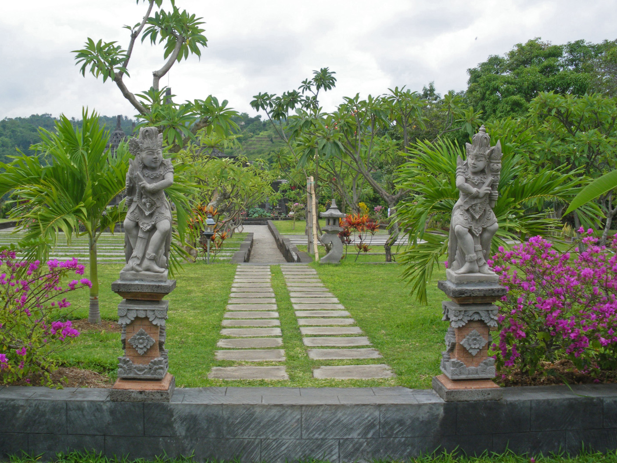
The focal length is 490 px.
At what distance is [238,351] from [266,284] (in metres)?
3.72

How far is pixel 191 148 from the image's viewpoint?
46.1 feet

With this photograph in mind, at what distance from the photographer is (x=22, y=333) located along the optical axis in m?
3.31

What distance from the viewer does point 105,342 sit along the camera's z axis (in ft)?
15.7

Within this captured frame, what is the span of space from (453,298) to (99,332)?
376cm

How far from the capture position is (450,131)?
38.1 feet

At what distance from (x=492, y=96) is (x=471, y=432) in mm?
18401

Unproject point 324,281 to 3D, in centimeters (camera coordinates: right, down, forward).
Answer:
(28, 89, 887)

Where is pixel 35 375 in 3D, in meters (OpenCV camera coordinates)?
(-1.92, 1.01, 3.46)

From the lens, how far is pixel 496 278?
126 inches

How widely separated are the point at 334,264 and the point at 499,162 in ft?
25.9

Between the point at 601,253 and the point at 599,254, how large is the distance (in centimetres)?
9

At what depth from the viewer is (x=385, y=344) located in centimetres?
498

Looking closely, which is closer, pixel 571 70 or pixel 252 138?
pixel 571 70

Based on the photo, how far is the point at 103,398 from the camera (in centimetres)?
301

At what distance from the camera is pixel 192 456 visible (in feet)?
9.77

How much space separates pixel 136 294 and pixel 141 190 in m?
0.68

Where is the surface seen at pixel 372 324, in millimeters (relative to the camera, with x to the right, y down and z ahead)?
(748, 1083, 5782)

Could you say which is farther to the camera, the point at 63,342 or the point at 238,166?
the point at 238,166

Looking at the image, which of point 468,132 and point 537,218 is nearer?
point 537,218

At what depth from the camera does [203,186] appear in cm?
1341

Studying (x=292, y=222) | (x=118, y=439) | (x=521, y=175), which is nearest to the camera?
(x=118, y=439)

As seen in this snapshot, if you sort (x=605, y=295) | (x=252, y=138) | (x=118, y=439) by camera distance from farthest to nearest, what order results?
(x=252, y=138)
(x=605, y=295)
(x=118, y=439)
